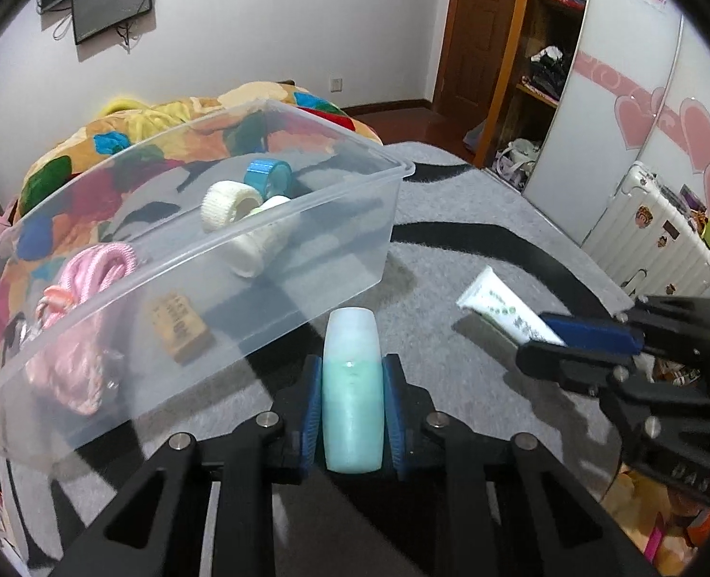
depth reading for pixel x=190, y=382: 11.7 centimeters
closer: pixel x=473, y=104 or pixel x=482, y=286: pixel x=482, y=286
range pixel x=227, y=362 to pixel x=190, y=382: 2.2 centimeters
more distant of pixel x=400, y=405 / pixel x=267, y=330: pixel x=267, y=330
3D dist pixel x=267, y=330 to pixel x=482, y=286: 10.0 centimeters
front-most of pixel x=227, y=362, pixel x=232, y=188: pixel x=227, y=362
distance between pixel x=232, y=188 and pixel x=473, y=104: 218.2 centimeters
